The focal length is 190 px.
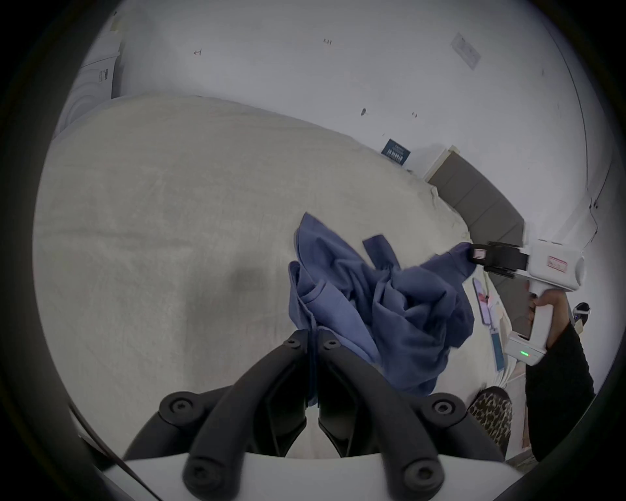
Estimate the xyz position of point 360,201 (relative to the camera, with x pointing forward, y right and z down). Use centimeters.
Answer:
(42.2, 11.2, -11.9)

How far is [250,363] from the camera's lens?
0.15m

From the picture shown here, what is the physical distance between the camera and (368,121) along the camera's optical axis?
83.2 centimetres

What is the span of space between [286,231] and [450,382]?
0.41 metres

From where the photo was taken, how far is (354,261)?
0.860 feet

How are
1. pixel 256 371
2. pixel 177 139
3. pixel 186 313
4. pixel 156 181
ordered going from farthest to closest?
pixel 177 139, pixel 156 181, pixel 186 313, pixel 256 371

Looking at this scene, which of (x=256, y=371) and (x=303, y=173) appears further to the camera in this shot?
(x=303, y=173)

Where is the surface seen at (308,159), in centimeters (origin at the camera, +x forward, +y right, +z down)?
(45.5, -1.3, -24.6)

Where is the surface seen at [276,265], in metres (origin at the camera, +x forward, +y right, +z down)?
(0.233, -0.047, 0.018)

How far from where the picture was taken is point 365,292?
0.24 m

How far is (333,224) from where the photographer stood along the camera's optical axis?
1.065 ft

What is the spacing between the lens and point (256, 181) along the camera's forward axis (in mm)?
311

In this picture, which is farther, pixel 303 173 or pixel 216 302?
pixel 303 173

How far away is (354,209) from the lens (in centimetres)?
38.8

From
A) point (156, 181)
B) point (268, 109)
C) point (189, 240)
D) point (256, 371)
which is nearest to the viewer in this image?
point (256, 371)

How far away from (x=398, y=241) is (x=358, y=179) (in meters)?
0.22

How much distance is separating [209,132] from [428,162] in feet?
4.08

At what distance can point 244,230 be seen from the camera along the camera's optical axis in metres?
0.24

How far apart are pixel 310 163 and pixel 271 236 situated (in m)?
0.28

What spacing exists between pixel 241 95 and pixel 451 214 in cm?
121.9

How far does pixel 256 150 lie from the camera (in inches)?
14.91

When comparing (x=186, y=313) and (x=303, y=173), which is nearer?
(x=186, y=313)

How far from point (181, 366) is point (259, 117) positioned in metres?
0.76
